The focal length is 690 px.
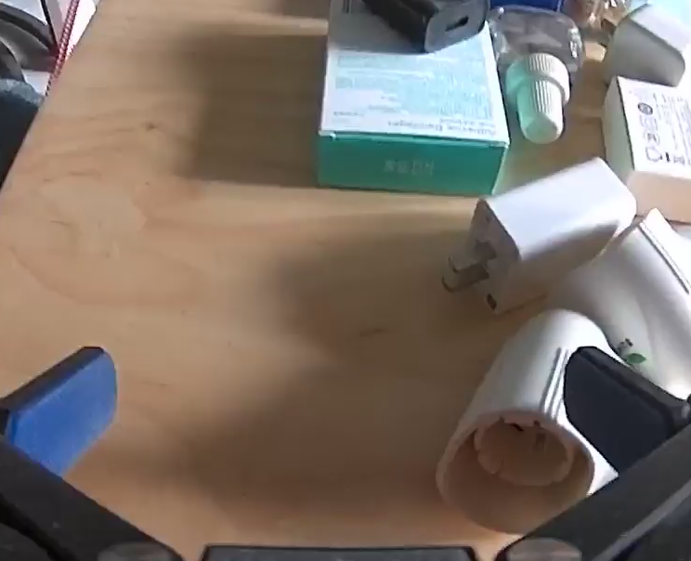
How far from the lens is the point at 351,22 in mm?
274

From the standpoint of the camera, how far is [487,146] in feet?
0.786

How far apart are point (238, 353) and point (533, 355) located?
9.5 centimetres

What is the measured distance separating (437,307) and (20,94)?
373mm

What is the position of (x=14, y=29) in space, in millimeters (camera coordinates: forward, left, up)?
(876, 485, 354)

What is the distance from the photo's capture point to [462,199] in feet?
0.857

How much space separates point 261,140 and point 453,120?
3.16 inches

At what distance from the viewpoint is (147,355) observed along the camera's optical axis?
221 millimetres

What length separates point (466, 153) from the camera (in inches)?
9.53

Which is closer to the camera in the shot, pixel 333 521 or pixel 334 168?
pixel 333 521

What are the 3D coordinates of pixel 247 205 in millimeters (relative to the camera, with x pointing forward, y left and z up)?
(256, 37, 28)

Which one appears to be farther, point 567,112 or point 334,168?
point 567,112

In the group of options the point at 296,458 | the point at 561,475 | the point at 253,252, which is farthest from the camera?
the point at 253,252

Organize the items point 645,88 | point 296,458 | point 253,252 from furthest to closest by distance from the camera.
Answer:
point 645,88 > point 253,252 > point 296,458

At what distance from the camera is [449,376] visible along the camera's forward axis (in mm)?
221

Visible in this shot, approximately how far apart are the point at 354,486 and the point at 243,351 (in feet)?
0.187

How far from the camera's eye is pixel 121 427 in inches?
8.10

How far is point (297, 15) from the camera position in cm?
32.4

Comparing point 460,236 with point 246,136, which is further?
point 246,136

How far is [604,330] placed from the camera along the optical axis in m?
0.196

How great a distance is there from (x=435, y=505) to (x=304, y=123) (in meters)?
0.163

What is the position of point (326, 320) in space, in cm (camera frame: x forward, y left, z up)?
(23.0, 0.6, -1.3)

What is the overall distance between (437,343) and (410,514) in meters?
0.059
